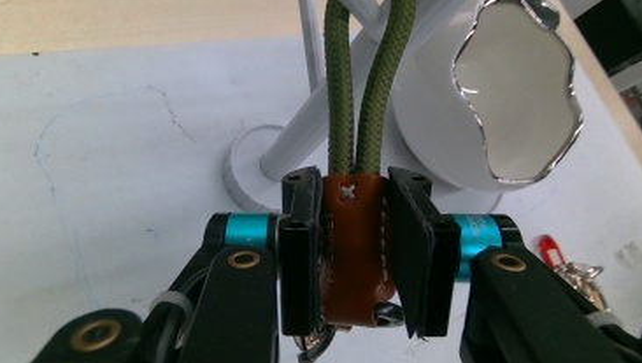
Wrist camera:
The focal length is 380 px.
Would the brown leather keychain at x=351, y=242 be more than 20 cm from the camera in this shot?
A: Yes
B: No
B
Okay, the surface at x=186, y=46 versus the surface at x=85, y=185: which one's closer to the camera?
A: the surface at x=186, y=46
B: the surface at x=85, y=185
B
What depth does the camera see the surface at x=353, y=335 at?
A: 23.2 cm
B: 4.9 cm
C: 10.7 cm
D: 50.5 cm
A
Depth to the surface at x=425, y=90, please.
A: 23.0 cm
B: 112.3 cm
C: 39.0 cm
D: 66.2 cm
A
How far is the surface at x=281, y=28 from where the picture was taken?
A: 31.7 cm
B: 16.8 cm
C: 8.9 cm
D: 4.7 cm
A
